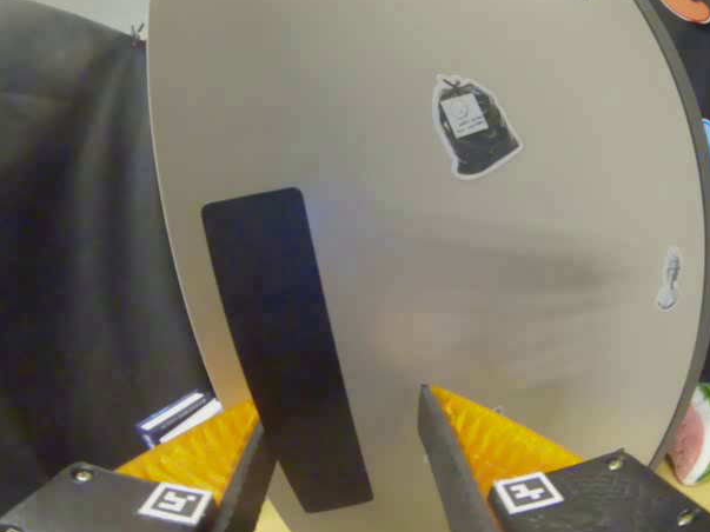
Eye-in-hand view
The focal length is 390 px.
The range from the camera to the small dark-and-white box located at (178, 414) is 0.513 meters.
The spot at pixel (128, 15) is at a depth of 0.825 meters.
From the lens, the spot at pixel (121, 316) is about 0.716 meters away.
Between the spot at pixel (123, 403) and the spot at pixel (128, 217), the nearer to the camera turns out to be the spot at pixel (123, 403).
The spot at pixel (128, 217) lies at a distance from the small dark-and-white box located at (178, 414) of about 0.553 meters.
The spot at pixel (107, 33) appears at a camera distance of 0.745 meters.
